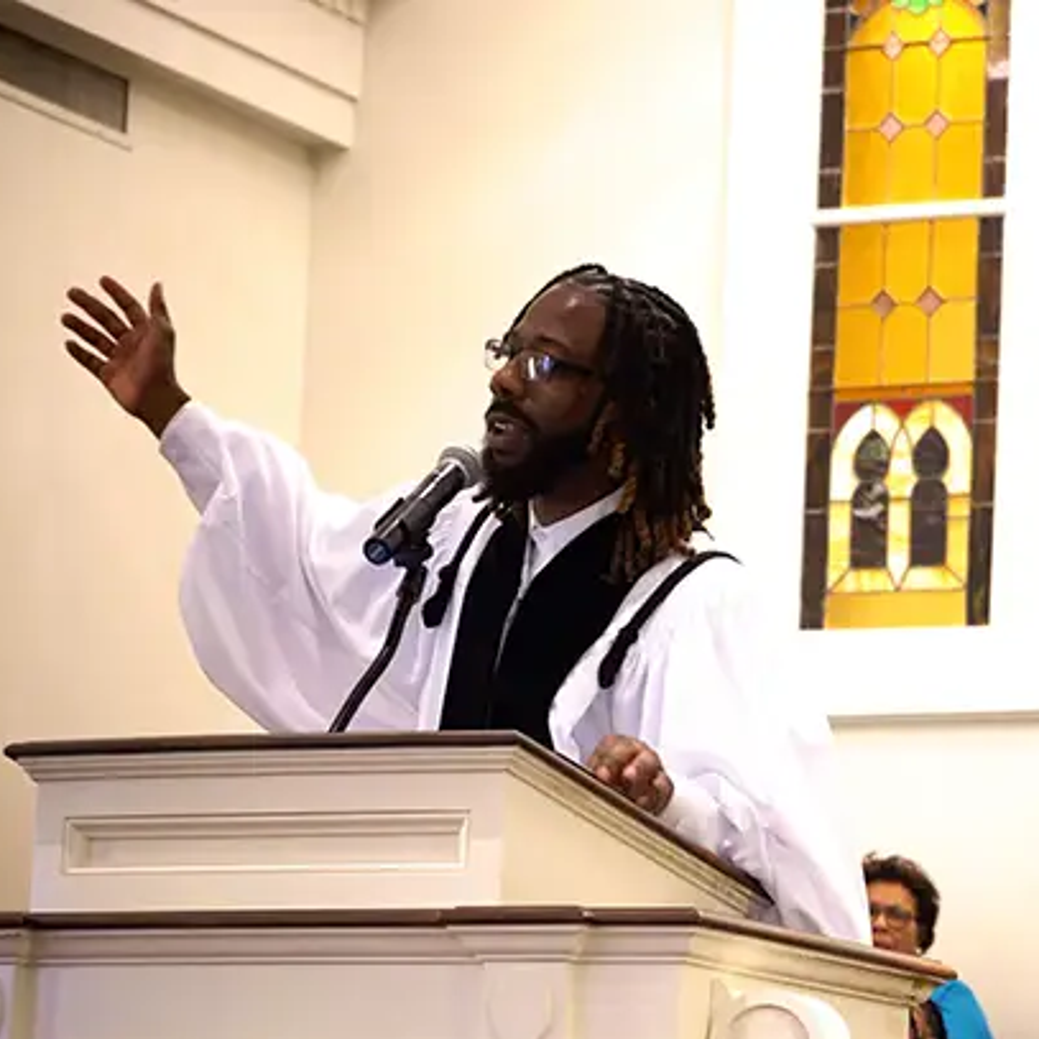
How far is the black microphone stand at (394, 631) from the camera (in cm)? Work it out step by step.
Opposite edges: (424, 543), (345, 732)
Real size ≈ 26.2 cm
Size in the image = √((424 − 345)² + (732 − 543)²) = 205 px
Focal length ≈ 3270 px
Distance from the camera = focal length × real size ÷ size in the image = 3270 × 26.2 ÷ 205 = 417.9 cm
